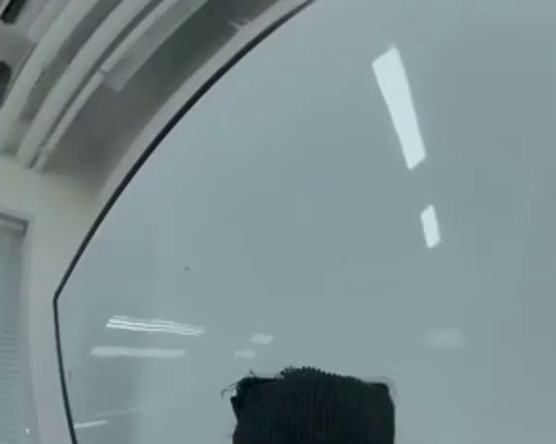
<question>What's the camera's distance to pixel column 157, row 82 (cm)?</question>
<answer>155.9 centimeters</answer>
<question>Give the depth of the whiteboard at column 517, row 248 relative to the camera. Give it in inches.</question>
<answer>5.9 inches</answer>
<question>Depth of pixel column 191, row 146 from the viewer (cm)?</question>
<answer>41.3 centimeters</answer>
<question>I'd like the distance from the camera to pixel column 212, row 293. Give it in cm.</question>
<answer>27.9 centimeters</answer>
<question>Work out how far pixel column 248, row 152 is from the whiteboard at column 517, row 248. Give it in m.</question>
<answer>0.275 meters</answer>
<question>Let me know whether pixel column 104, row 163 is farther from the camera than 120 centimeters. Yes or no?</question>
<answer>yes</answer>
